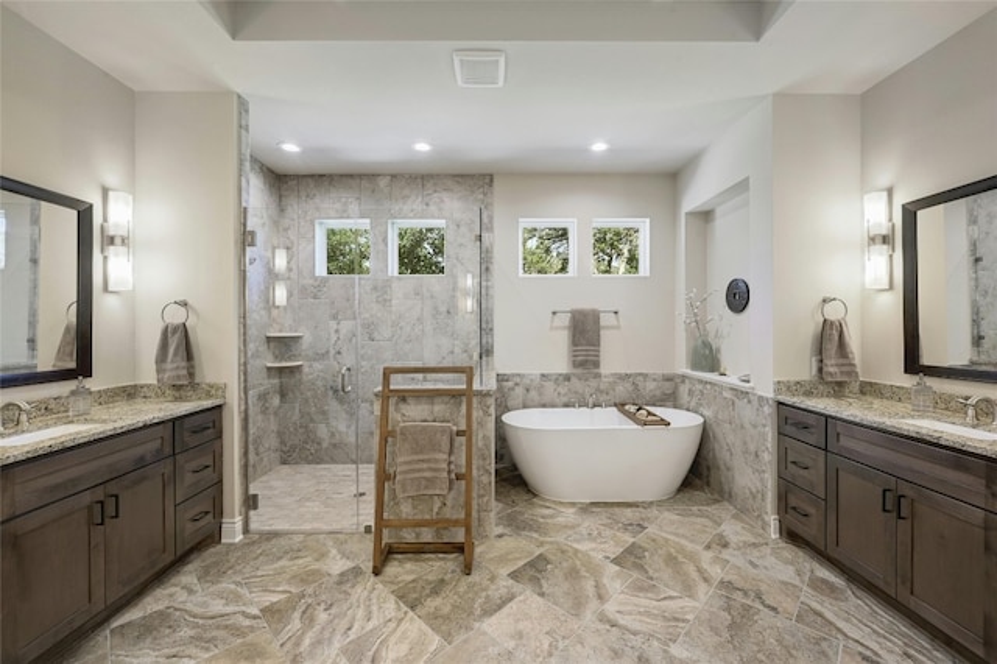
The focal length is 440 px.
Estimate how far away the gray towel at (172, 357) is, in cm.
248.8
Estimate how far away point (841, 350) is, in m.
2.537
